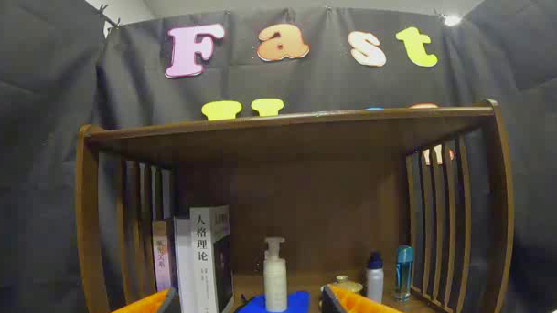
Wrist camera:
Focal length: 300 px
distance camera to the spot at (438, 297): 44.1 cm
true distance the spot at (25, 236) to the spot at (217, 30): 124.5 cm
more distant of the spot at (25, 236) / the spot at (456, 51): The spot at (456, 51)
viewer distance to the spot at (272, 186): 65.8 cm
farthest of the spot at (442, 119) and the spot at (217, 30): The spot at (217, 30)
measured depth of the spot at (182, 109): 114.5 cm
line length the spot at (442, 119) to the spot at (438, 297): 37.6 cm
